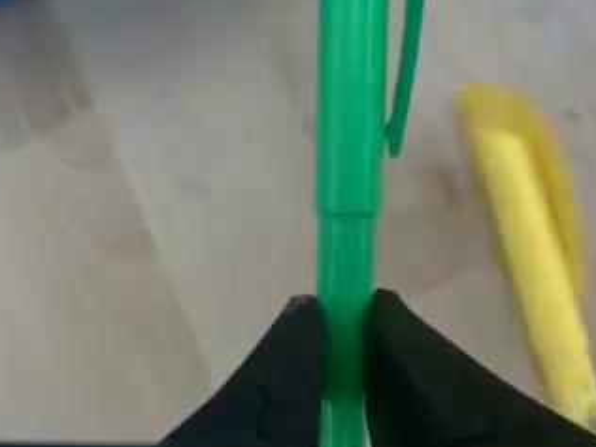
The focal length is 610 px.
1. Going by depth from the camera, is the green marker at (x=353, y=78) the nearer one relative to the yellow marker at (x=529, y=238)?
Yep.
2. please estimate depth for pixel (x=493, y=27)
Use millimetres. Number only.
152
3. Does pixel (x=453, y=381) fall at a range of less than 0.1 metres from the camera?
Yep.
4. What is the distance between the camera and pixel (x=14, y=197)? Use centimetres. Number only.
16.4
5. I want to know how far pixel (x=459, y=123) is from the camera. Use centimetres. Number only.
15.4
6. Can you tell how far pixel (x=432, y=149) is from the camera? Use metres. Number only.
0.155
